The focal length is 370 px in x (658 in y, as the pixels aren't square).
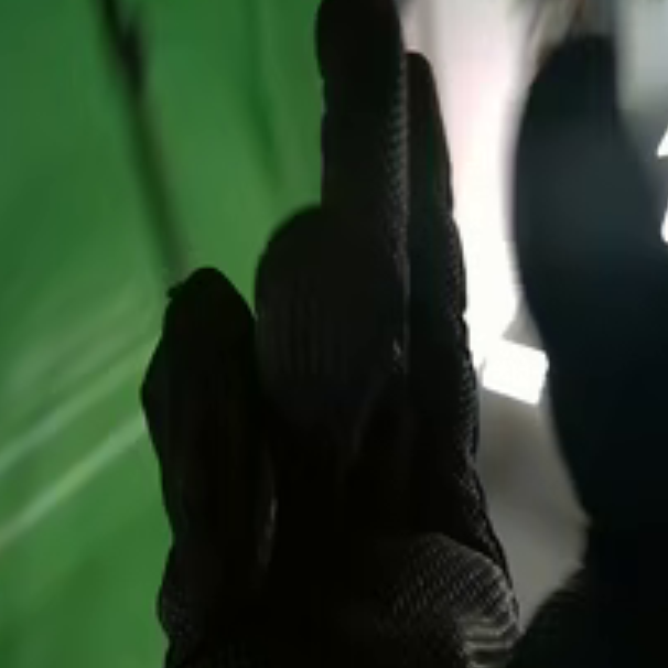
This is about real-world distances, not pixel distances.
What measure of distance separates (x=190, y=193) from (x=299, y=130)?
417mm

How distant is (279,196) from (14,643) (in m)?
1.071

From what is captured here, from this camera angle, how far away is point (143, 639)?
122.5 cm

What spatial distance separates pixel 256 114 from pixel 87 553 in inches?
36.84

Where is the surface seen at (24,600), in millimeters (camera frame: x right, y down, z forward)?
(-867, 420, 1026)

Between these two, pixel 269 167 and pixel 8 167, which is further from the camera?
pixel 269 167

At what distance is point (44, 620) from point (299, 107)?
3.937ft

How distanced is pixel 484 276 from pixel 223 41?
1854mm

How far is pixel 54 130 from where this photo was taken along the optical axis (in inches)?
38.12

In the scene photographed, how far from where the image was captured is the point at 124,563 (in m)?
1.173

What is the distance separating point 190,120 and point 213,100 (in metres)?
0.084

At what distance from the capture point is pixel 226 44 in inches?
45.97

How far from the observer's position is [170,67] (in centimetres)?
106.9

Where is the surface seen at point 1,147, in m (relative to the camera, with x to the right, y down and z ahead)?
(-0.842, -0.266, 0.909)

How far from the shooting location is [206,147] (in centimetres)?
115.2

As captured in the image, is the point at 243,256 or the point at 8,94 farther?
the point at 243,256

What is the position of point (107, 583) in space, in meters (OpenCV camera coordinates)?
(-0.707, 0.438, 1.148)

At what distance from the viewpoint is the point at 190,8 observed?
42.93 inches

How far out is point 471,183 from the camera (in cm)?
223.5

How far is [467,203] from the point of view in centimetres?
224.5
